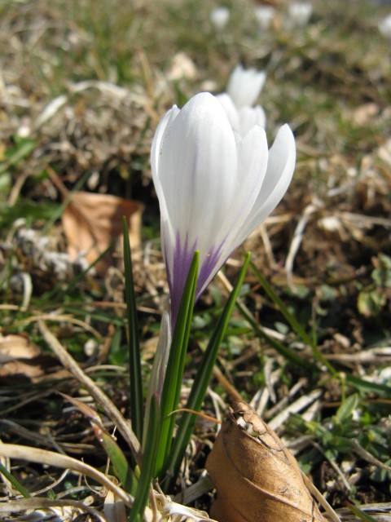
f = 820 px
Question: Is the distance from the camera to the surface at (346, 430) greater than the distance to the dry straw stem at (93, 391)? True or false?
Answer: True

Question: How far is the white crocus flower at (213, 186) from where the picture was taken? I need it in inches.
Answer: Approximately 6.1 inches.

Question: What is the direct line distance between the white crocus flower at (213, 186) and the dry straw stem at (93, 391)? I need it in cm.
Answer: Close to 5.4 centimetres.

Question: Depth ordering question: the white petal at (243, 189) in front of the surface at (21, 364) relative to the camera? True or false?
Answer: True

